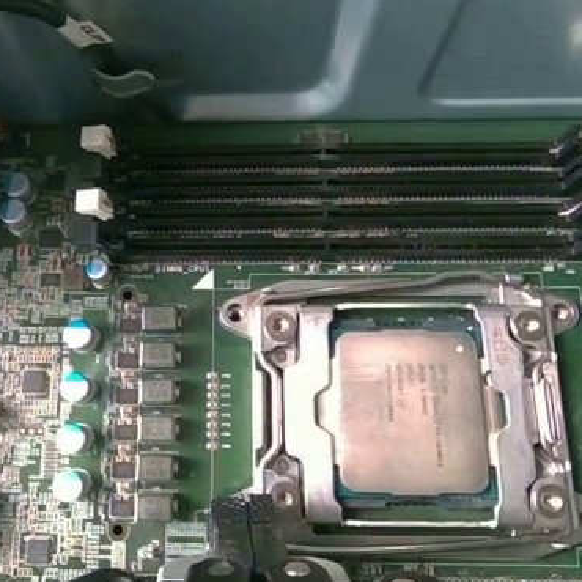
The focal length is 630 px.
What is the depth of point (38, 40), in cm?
16.5
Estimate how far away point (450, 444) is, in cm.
16.4
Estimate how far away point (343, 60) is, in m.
0.175
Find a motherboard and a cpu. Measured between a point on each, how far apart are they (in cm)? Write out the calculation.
Motherboard: pixel (176, 370), depth ≈ 18.0 cm
Cpu: pixel (409, 411), depth ≈ 16.6 cm
Difference in the image plane ≈ 6.3 cm
Depth difference = 18.0 − 16.6 = 1.4 cm
Distance = √(difference in the image plane² + depth difference²) = √(6.3² + 1.4²) = 6.5 cm
